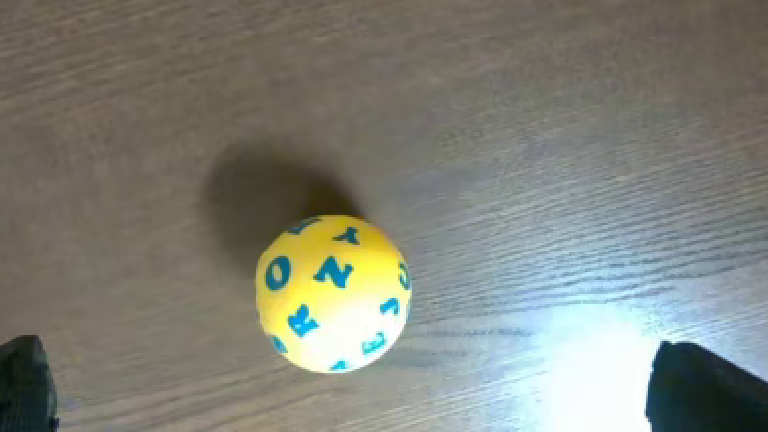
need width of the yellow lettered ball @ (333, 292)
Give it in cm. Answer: 6.2
